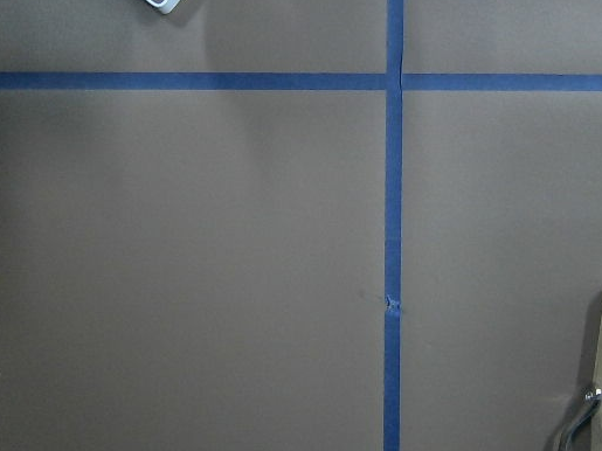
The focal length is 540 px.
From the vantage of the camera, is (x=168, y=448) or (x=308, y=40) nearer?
(x=308, y=40)

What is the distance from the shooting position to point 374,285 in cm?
32.9

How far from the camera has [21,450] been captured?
34.5 centimetres

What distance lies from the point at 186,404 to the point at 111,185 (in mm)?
141

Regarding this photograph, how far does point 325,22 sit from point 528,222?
0.17 meters

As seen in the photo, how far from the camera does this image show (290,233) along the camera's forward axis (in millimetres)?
328

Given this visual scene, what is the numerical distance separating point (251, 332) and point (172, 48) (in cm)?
17.5

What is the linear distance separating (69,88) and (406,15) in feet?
0.66

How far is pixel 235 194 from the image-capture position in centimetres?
32.6

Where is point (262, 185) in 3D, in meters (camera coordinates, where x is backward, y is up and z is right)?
(-0.325, 0.024, -0.023)

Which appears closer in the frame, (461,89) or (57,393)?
(461,89)

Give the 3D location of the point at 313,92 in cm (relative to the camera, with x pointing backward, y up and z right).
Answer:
(-31.9, 7.8, 0.8)

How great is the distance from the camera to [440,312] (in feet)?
1.08

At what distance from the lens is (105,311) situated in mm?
335

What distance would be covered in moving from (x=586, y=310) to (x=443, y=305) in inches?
3.48

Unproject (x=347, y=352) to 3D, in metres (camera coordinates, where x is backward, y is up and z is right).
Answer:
(-0.334, -0.078, 0.029)

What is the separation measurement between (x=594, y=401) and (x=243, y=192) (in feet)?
0.81

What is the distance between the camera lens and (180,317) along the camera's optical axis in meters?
0.33

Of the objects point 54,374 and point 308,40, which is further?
point 54,374

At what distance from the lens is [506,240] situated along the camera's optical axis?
325 mm

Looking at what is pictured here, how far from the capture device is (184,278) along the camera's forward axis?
33.2 centimetres
